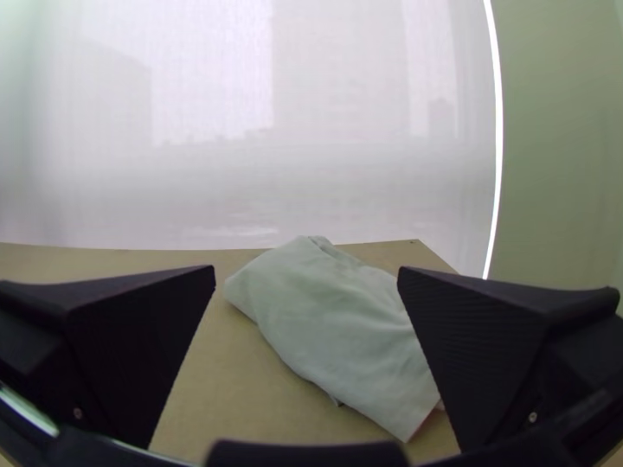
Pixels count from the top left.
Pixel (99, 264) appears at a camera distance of 467 mm.
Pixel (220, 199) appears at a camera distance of 654 mm.
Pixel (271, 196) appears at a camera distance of 660 mm.
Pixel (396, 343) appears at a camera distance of 233 mm.
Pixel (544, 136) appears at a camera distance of 633 mm.
